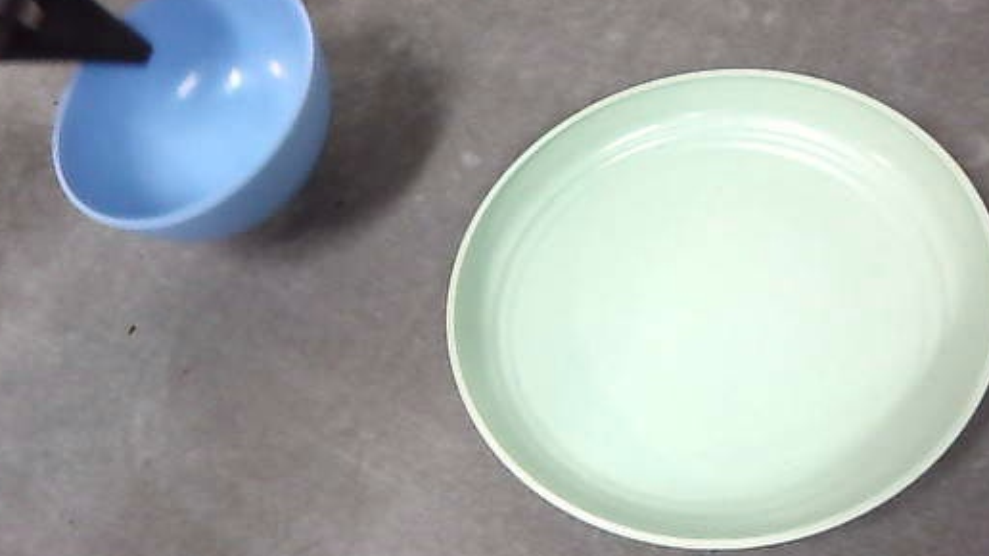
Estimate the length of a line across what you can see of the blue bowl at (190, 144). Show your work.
Physical size ≈ 13.1 cm
Edge pixels: (108, 223), (300, 1)
Size in the image = √((300 - 108)² + (223 - 1)²) = 294 px
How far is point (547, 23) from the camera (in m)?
0.43
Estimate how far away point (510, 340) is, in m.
0.36
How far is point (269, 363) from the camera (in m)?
0.40
